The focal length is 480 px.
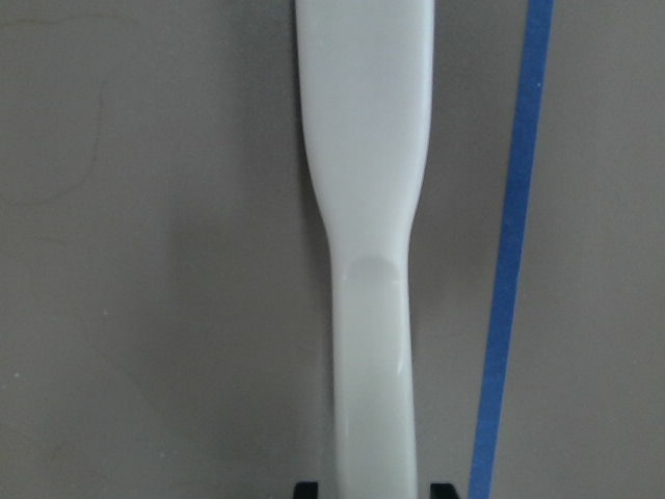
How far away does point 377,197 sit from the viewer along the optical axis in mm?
175

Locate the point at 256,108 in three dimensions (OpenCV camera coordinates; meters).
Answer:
(-0.030, -0.054, 0.188)

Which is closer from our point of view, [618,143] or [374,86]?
[374,86]

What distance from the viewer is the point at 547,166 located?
7.67 inches

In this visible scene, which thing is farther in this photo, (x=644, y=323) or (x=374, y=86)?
(x=644, y=323)

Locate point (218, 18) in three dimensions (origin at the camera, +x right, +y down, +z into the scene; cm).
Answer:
(-4.3, -8.7, 18.1)

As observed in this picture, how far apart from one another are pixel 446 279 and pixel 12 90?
18.7 cm

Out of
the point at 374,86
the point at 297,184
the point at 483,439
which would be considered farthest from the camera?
the point at 483,439

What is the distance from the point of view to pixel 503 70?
0.615 ft

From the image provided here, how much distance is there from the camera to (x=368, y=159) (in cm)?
17.4

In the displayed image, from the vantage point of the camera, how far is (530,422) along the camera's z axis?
0.215 metres

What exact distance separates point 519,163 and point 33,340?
0.214m

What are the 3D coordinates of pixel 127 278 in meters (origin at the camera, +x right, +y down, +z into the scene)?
(-0.085, 0.012, 0.198)

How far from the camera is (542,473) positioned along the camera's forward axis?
220 millimetres

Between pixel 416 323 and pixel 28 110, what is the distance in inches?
6.95

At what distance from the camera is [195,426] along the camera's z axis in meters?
0.211

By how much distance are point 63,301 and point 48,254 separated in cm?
2.1

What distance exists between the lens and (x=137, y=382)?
0.677 ft

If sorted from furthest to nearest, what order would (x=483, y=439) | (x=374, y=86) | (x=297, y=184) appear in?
(x=483, y=439)
(x=297, y=184)
(x=374, y=86)

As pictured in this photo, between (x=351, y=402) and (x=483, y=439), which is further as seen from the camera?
(x=483, y=439)

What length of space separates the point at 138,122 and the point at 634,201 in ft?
0.665

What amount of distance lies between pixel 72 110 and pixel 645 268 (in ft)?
0.796

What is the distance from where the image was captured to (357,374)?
6.92 inches
